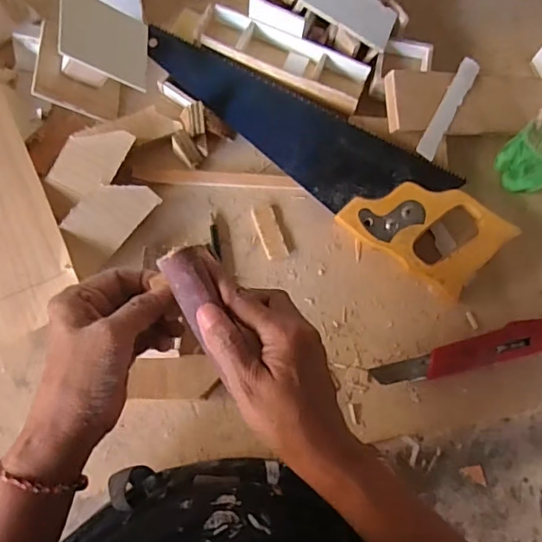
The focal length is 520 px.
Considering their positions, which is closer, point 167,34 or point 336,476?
point 336,476

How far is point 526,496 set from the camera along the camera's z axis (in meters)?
1.283

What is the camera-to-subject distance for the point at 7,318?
0.442 m

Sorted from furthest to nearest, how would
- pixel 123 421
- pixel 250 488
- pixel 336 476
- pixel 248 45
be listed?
1. pixel 248 45
2. pixel 123 421
3. pixel 250 488
4. pixel 336 476

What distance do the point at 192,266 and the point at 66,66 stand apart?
11.86 inches

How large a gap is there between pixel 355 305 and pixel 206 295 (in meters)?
0.224

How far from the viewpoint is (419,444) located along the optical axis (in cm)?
128.6

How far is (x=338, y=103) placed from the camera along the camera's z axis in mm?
538

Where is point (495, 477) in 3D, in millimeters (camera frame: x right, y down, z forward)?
(553, 509, 1291)

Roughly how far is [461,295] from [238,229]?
22.7 centimetres

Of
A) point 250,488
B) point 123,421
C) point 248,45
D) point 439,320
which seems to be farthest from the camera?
point 248,45

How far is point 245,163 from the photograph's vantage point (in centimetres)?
53.6

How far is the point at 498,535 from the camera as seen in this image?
1.200 m

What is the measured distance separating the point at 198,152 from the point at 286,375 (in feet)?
0.987

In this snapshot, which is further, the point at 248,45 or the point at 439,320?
the point at 248,45

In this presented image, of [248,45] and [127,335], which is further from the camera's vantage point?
[248,45]

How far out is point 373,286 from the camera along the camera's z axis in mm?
515

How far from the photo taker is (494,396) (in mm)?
497

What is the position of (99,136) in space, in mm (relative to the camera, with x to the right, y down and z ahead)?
(-159, -125, 488)

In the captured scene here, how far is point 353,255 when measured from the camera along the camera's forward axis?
0.521 metres

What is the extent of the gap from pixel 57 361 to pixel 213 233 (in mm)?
240

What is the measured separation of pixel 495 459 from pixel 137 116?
4.022 feet

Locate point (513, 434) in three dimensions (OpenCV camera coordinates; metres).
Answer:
(0.619, 0.417, 1.337)
